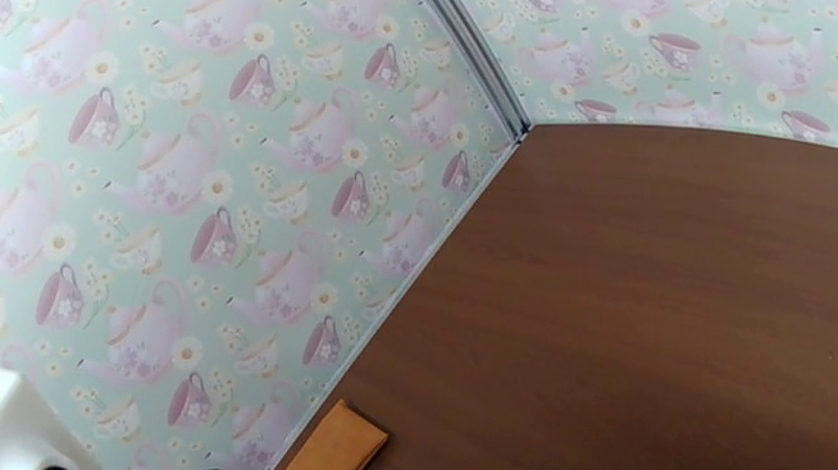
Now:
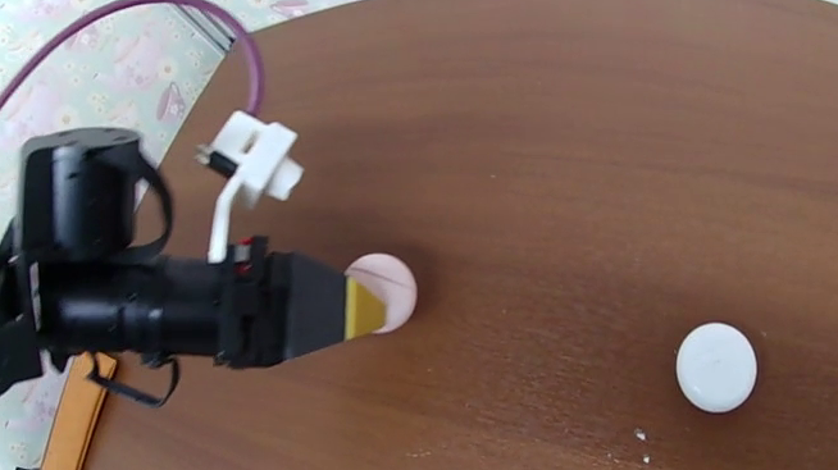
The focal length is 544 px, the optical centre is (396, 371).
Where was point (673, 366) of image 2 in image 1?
out of view
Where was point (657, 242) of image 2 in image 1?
out of view
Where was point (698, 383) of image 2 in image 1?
out of view
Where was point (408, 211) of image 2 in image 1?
[754, 373]
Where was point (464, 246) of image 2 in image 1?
[805, 421]
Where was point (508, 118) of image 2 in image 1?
out of view
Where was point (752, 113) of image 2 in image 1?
out of view
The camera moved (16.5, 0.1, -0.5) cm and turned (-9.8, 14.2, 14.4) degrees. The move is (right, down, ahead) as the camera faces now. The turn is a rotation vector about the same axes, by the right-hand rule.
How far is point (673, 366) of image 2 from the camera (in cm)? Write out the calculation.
In image 1: out of view, so can't triangulate
Depth ≈ 28.2 cm
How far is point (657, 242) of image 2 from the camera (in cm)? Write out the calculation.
In image 1: out of view, so can't triangulate
Depth ≈ 30.6 cm
